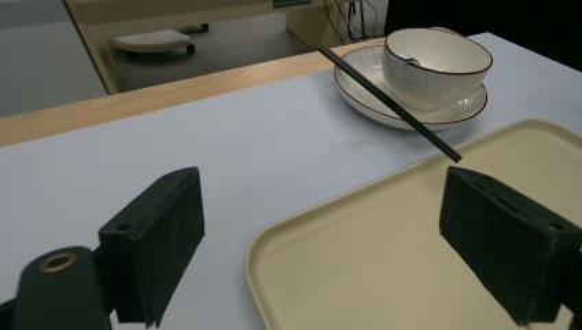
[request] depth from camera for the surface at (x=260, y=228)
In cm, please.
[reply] Estimated at 24.2 centimeters.
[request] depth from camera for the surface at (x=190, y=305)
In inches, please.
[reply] The surface at (x=190, y=305) sits about 7.8 inches away.
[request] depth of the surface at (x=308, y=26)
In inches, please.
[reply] Roughly 70.4 inches from the viewpoint.
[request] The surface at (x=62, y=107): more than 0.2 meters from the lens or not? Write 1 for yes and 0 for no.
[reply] 1
